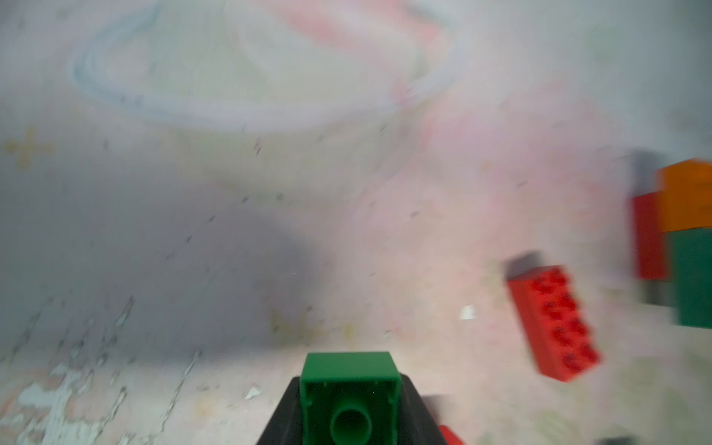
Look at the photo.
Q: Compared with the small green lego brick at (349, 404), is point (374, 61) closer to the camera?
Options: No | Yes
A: No
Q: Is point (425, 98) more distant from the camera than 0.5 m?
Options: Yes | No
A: No
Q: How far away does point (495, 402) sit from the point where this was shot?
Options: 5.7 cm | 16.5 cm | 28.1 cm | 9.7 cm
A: 16.5 cm
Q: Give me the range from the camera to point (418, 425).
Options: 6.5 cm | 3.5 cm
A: 6.5 cm
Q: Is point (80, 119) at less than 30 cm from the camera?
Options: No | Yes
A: Yes
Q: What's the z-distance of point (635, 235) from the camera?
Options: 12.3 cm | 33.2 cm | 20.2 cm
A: 20.2 cm
